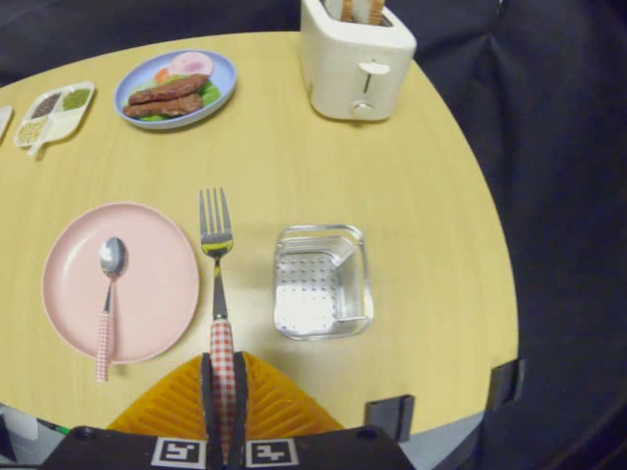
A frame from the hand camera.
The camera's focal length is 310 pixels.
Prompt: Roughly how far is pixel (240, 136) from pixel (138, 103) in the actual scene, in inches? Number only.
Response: 7.0

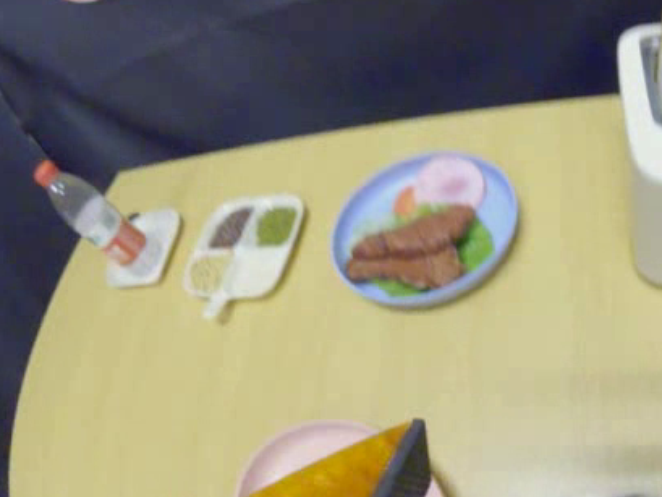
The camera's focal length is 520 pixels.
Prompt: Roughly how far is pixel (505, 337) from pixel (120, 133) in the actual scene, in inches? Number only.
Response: 36.0

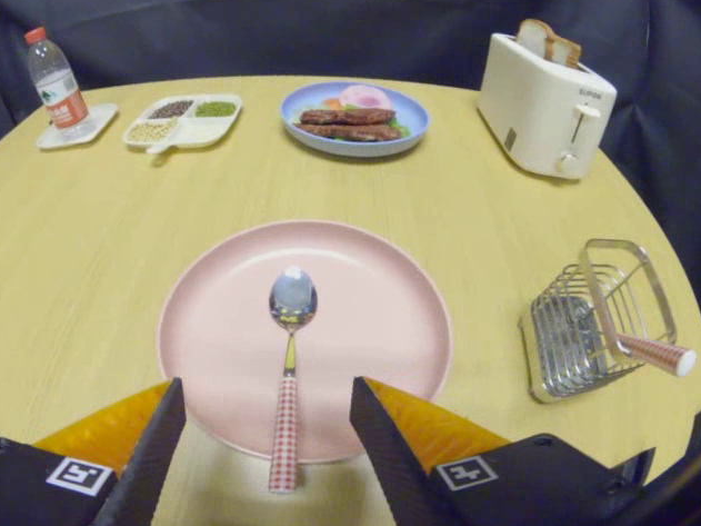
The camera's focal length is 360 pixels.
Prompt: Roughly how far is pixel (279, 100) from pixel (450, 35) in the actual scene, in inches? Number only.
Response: 17.7

